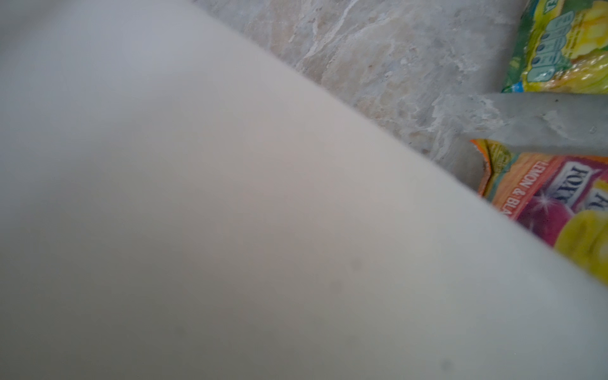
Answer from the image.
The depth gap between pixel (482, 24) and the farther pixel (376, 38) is 40 mm.
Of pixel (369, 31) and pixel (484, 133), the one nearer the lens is pixel (484, 133).
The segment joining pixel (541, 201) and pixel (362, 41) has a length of 205 mm.
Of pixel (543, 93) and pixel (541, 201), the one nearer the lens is pixel (541, 201).
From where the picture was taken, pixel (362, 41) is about 229 mm away.
